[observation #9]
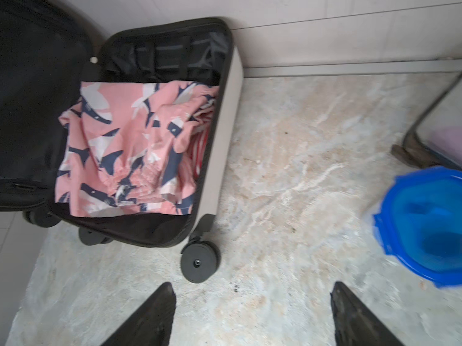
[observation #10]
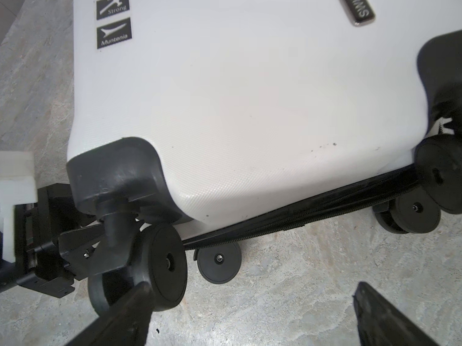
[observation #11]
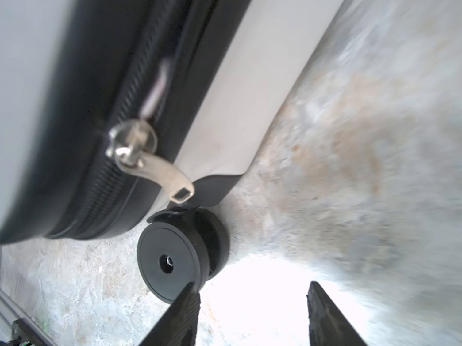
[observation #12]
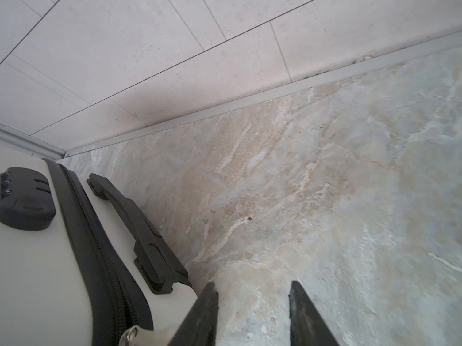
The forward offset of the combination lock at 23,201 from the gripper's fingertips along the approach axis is 8 cm.
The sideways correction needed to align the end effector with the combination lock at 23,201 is 17 cm left.
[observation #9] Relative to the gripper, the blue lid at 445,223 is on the right.
